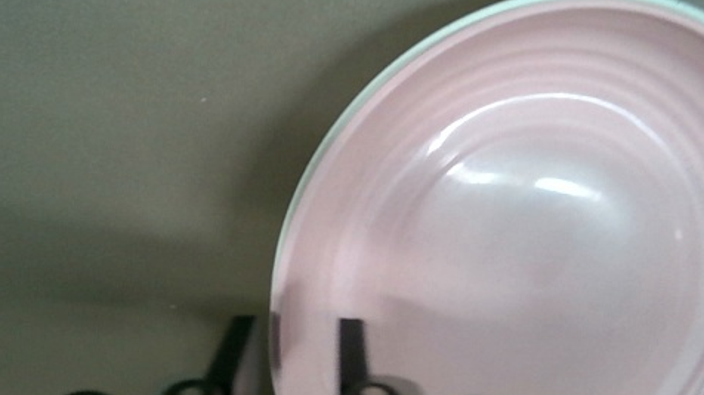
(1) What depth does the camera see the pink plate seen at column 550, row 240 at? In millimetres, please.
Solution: about 197mm
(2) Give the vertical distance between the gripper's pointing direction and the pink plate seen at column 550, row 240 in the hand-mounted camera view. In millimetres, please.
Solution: up: 30mm
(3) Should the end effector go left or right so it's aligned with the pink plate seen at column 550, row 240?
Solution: right
